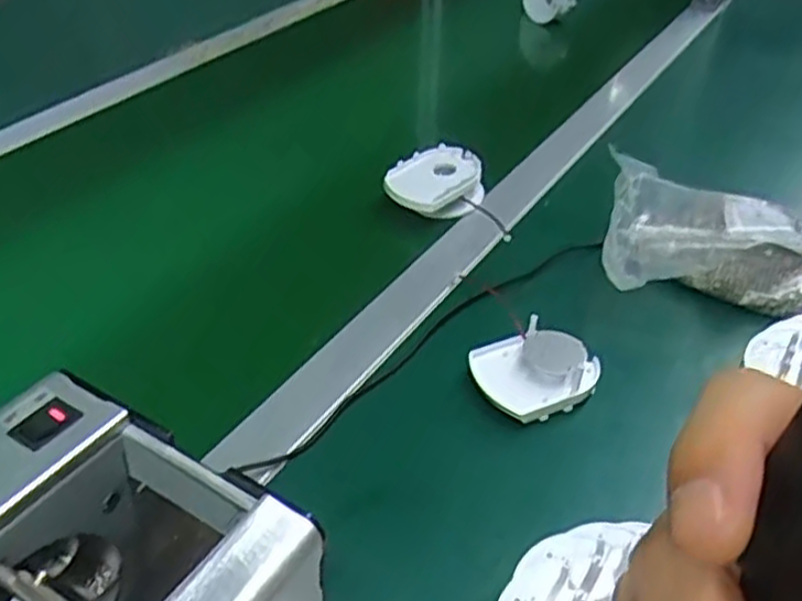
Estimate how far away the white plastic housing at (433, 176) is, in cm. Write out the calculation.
Edge pixels: (382, 186), (482, 186)
True size ~ 8.3 cm
Size in pixels = 482 - 382 = 100 px
Focal length ~ 810 px
Depth = focal length * true size / size in pixels = 810 * 8.3 / 100 = 67.2 cm
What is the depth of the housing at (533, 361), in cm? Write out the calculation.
Edge pixels: (489, 401), (584, 345)
True size ~ 6.8 cm
Size in pixels = sqrt((584 - 489)**2 + (401 - 345)**2) = 110 px
Depth = focal length * true size / size in pixels = 810 * 6.8 / 110 = 50.1 cm
